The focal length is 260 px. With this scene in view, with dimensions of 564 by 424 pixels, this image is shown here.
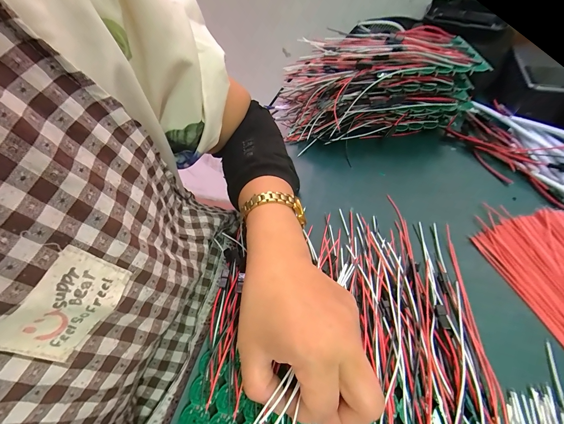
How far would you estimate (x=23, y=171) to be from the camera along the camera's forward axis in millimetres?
121

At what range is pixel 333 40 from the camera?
0.34 m

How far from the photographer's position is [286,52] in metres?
0.62

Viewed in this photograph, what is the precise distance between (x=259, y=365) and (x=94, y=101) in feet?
0.62

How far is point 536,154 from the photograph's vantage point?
284 millimetres

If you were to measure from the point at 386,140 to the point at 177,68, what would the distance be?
0.875 ft

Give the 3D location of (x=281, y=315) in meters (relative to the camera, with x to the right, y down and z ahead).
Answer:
(0.000, 0.063, 0.158)

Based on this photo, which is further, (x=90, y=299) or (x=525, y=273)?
(x=525, y=273)

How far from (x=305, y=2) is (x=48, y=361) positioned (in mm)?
640

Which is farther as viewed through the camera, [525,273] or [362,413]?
[525,273]

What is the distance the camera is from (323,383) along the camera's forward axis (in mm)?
145

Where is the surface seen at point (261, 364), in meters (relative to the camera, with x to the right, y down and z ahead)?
(-0.013, 0.098, 0.166)

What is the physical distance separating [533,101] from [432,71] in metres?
0.14

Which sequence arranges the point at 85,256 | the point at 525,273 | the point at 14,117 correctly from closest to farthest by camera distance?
the point at 14,117 → the point at 85,256 → the point at 525,273

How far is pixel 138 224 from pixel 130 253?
0.80 inches

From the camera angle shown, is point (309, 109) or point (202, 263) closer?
point (202, 263)

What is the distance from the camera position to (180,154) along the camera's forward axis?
25.6 centimetres

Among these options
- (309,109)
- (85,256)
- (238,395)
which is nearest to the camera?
(85,256)

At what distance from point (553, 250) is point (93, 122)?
37.7cm

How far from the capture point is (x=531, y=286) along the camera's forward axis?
0.22 m

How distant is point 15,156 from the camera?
0.390ft

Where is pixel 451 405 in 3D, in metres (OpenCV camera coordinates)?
(0.115, 0.132, 0.175)

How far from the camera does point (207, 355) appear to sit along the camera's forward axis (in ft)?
0.69
